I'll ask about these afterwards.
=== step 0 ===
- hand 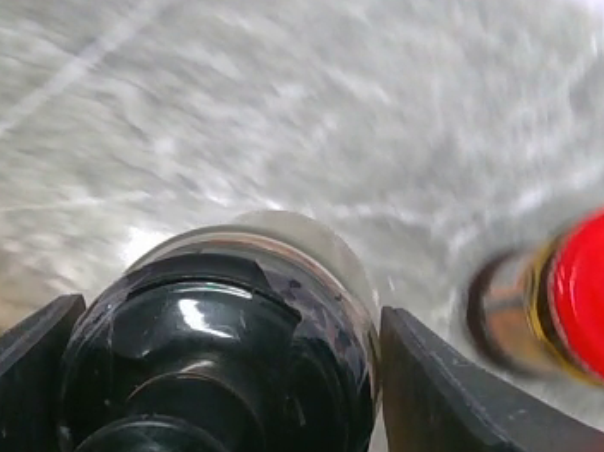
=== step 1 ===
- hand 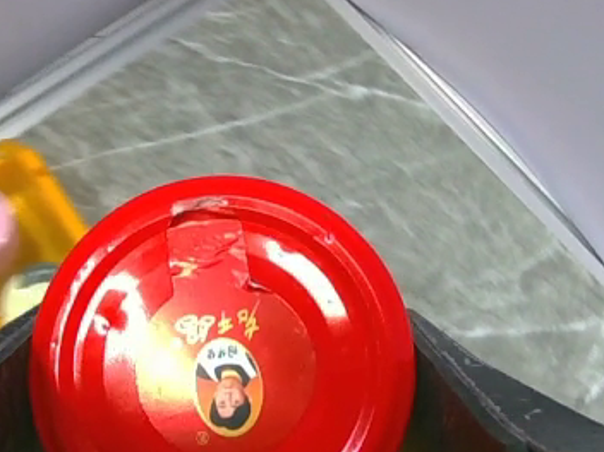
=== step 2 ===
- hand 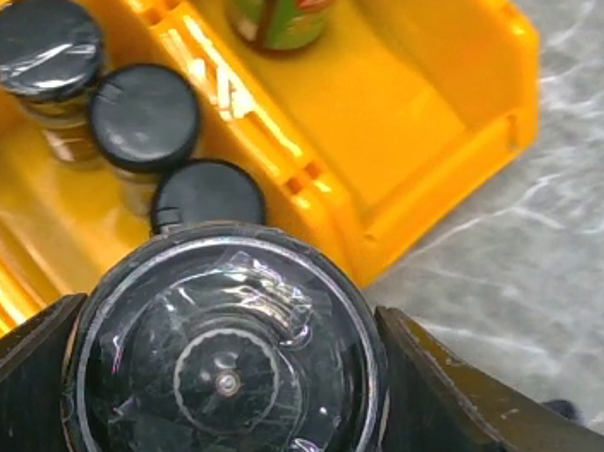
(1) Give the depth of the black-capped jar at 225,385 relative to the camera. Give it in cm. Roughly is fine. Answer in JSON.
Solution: {"answer_cm": 13}
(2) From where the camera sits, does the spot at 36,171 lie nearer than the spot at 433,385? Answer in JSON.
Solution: {"answer": false}
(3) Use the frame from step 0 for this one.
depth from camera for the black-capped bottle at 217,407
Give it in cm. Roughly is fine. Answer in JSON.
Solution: {"answer_cm": 9}
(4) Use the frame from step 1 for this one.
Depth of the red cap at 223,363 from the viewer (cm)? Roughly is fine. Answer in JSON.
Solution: {"answer_cm": 11}
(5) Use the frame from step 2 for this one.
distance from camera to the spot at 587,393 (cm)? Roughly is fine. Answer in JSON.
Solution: {"answer_cm": 36}
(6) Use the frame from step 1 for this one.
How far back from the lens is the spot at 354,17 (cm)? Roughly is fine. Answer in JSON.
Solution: {"answer_cm": 61}
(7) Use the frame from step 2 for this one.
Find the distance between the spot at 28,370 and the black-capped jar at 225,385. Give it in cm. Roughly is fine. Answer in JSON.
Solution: {"answer_cm": 4}
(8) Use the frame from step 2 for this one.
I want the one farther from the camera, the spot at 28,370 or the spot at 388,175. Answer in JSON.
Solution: {"answer": "spot at 388,175"}
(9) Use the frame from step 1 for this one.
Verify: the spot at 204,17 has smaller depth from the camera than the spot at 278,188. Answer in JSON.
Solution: {"answer": false}
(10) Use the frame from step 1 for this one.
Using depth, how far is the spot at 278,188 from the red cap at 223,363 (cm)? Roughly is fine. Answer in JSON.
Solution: {"answer_cm": 3}
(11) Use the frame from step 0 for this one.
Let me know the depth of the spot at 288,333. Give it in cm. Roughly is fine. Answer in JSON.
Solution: {"answer_cm": 11}
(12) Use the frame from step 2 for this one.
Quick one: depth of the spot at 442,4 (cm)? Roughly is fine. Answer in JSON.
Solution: {"answer_cm": 31}
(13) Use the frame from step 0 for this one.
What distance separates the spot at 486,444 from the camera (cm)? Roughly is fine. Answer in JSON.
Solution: {"answer_cm": 8}
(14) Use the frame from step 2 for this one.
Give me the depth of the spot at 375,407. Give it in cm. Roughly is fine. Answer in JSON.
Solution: {"answer_cm": 13}
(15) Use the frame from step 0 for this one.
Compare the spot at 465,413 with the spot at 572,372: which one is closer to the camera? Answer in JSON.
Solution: {"answer": "spot at 465,413"}
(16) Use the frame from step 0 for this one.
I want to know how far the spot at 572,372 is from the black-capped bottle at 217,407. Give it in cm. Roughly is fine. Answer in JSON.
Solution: {"answer_cm": 19}
